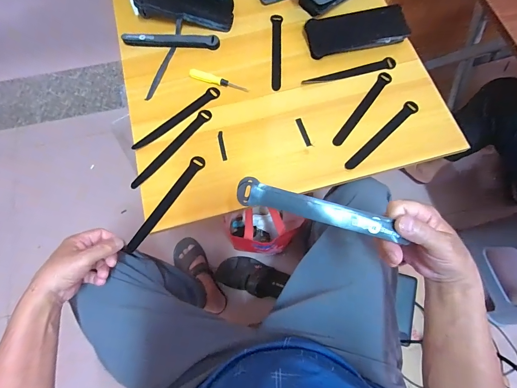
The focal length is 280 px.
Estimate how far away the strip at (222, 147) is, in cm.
53.1
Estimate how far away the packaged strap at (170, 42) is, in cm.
59.5
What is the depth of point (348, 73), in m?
0.577
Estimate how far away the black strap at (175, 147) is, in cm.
53.0
